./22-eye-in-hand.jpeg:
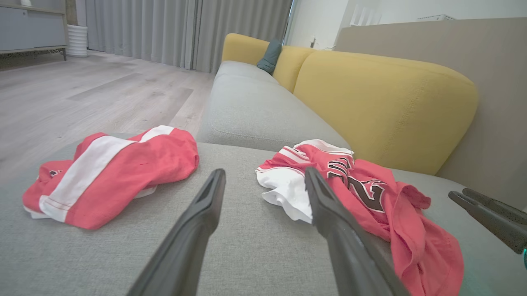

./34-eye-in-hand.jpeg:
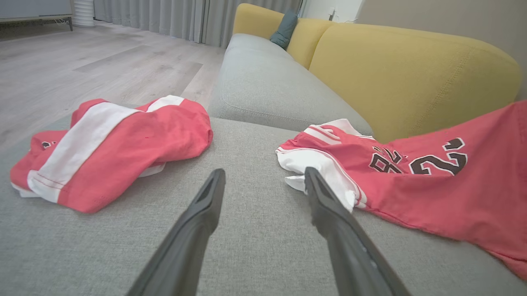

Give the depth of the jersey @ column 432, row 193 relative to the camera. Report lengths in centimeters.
26.4 cm
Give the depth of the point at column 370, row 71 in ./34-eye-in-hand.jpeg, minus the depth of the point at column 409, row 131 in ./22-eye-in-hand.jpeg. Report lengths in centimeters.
18.7 cm
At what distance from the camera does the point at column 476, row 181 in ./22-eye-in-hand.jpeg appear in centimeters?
65.9 cm
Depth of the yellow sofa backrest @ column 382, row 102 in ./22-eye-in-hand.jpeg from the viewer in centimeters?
69.9 cm
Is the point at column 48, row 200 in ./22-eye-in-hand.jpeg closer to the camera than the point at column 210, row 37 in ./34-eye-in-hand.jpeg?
Yep
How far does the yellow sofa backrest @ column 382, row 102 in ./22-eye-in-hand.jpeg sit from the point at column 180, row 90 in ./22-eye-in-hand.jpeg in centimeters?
201.1 cm
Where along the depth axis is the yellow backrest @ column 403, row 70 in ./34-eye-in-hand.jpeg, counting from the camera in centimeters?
66.1 cm
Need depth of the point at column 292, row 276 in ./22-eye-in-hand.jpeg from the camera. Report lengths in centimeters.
21.2 cm
